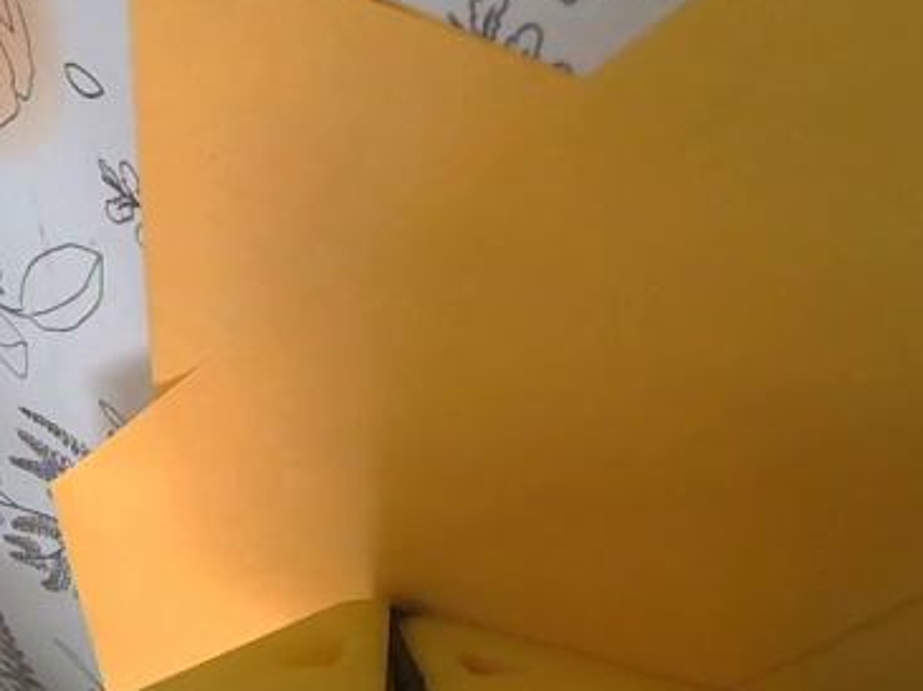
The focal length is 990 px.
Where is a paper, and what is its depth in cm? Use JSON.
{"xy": [787, 327], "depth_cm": 5.4}
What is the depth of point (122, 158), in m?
0.085
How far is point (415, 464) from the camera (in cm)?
7.6
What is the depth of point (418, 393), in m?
0.072
